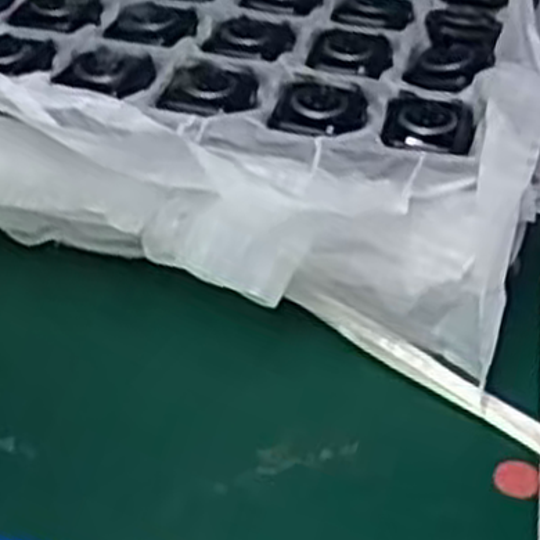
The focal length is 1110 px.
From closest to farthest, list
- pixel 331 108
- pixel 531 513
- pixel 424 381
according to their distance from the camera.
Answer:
pixel 531 513, pixel 424 381, pixel 331 108

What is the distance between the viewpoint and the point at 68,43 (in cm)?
51.0

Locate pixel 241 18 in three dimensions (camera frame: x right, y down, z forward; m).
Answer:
(-0.014, -0.122, 0.539)

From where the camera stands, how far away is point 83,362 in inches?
16.95

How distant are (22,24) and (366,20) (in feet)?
0.53

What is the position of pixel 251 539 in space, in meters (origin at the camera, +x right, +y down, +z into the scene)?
(-0.006, 0.090, 0.375)

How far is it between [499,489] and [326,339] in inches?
3.77

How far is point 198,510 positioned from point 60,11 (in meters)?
0.27

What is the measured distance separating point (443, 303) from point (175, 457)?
0.400 ft

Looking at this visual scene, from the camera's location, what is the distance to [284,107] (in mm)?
471

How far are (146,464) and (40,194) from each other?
128 mm

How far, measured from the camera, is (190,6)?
544mm

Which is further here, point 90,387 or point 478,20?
point 478,20

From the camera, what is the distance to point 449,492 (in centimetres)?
39.1

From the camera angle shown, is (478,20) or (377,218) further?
(478,20)

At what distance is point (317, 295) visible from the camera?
45.1 centimetres

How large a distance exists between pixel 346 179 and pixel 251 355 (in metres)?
0.08

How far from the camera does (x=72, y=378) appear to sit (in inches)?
16.67

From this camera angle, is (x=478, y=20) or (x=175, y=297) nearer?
(x=175, y=297)

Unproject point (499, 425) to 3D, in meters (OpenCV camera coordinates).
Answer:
(0.086, 0.058, 0.410)

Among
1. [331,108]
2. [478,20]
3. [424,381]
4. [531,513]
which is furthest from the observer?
[478,20]

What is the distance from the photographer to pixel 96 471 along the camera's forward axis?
39.0 centimetres

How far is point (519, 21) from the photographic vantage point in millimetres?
487
